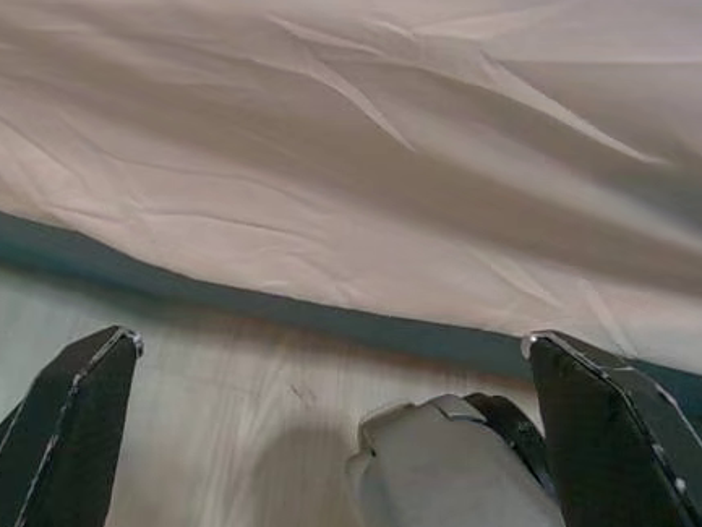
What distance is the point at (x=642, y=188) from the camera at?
10.2 inches.

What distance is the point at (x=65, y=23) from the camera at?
9.8 inches.

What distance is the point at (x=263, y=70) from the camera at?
9.9 inches.

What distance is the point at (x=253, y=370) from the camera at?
23.3 inches.

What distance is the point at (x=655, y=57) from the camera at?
8.6 inches.

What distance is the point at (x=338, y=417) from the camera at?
22.8 inches.

